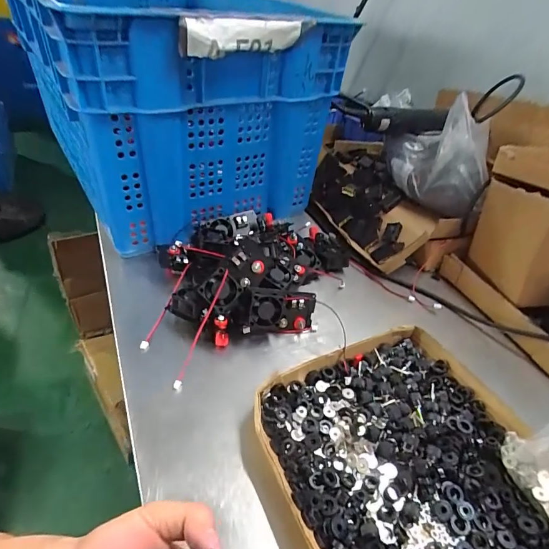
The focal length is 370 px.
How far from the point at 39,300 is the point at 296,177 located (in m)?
1.410

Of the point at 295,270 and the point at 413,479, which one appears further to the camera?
the point at 295,270

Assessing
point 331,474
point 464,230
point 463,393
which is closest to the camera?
point 331,474

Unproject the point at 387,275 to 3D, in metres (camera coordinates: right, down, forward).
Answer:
(0.175, 0.002, 0.572)

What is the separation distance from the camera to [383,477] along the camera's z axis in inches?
13.31

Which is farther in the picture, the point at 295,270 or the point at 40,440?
the point at 40,440

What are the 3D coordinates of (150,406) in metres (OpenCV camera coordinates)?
(-0.134, 0.143, 0.393)

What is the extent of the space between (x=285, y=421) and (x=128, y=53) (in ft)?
1.335

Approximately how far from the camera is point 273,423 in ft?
1.192

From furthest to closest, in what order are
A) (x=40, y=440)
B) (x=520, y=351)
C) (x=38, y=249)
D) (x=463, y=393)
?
(x=38, y=249) > (x=40, y=440) > (x=520, y=351) > (x=463, y=393)

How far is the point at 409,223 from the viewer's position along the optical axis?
60.4cm

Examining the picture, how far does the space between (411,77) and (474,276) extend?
0.733 m

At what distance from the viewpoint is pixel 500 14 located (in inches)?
38.01

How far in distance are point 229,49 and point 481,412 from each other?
0.469 meters

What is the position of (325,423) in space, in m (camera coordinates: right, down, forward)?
(0.052, 0.153, 0.372)

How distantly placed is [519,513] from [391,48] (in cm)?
98.4

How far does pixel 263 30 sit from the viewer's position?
1.299 feet

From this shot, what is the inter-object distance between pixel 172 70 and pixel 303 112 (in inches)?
7.69

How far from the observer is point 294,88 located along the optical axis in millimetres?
488

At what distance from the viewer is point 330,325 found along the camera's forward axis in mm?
501

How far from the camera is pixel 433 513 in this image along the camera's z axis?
1.052 feet

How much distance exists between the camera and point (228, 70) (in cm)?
42.2

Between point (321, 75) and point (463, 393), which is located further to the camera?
point (321, 75)
